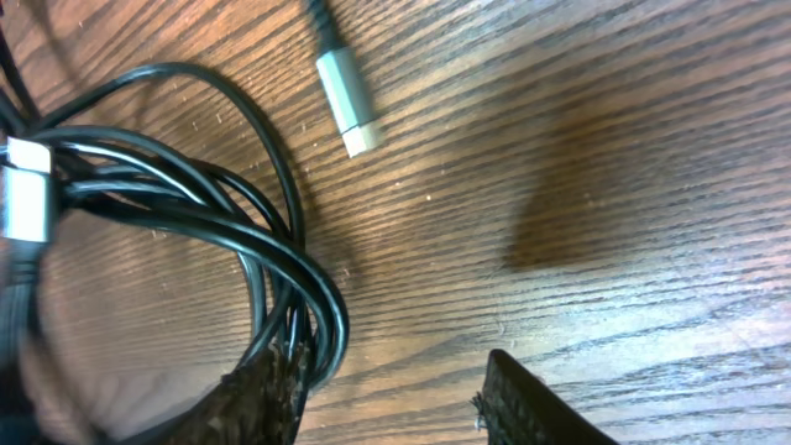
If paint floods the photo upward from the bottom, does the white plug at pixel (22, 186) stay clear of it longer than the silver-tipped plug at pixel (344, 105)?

No.

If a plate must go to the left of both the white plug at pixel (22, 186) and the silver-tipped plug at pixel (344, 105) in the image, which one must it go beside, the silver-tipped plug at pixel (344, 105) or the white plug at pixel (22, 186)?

The white plug.

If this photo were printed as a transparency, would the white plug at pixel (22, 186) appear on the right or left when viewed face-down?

Right.

